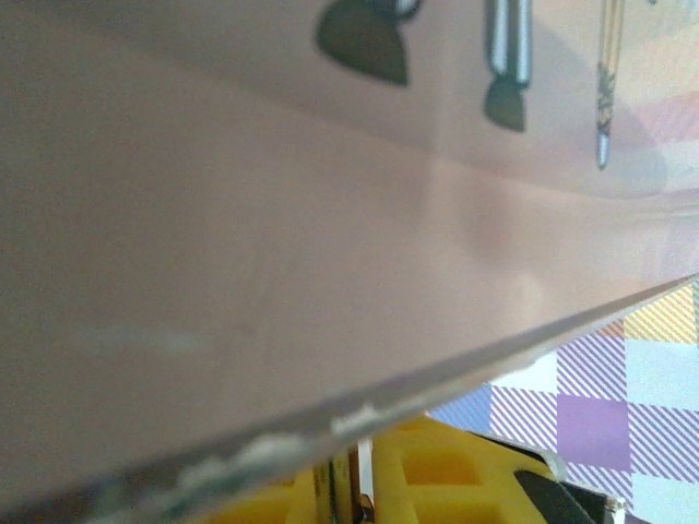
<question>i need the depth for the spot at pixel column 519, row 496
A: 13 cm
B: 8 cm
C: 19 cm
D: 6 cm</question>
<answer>D</answer>
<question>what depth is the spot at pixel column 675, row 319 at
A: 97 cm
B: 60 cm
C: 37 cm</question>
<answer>B</answer>
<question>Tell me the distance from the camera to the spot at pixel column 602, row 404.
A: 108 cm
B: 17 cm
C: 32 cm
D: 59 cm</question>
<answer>D</answer>
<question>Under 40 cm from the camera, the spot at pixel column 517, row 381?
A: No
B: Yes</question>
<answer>A</answer>
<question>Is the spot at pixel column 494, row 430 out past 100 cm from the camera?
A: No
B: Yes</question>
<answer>A</answer>
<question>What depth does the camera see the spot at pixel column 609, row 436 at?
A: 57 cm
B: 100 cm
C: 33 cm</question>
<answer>A</answer>
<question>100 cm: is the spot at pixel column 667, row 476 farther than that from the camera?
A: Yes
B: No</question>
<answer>B</answer>
